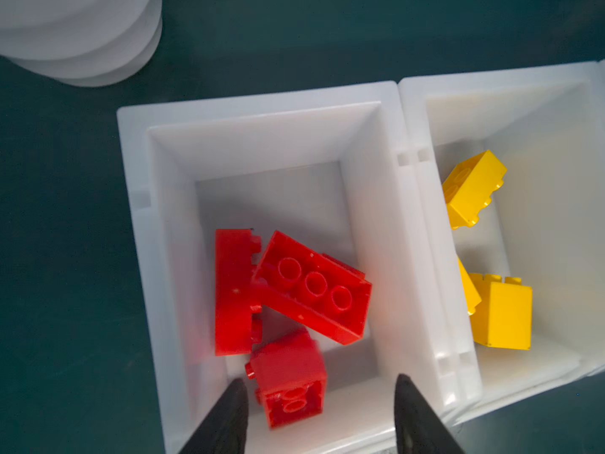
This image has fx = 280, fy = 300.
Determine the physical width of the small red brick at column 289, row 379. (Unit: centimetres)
3.7
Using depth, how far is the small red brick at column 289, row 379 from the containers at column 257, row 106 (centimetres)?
12.4
